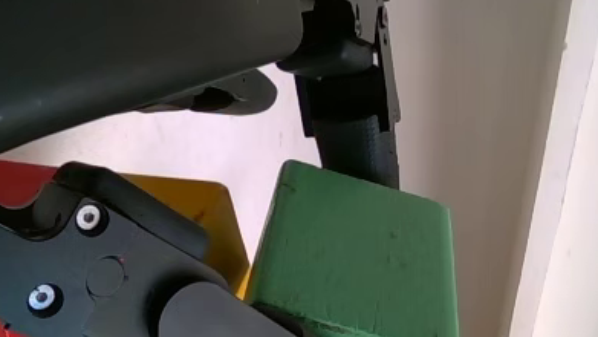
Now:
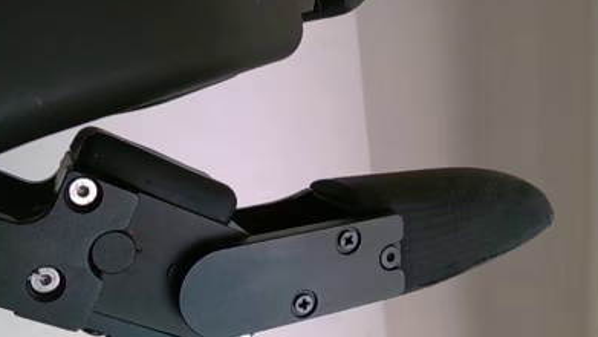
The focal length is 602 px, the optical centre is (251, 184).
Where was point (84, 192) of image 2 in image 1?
moved
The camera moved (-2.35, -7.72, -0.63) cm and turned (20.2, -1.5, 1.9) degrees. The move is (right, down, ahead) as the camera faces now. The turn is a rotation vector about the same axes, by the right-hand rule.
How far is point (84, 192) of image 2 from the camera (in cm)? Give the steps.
Same point in image 1: it moved, so can't triangulate
Depth ~ 7.9 cm
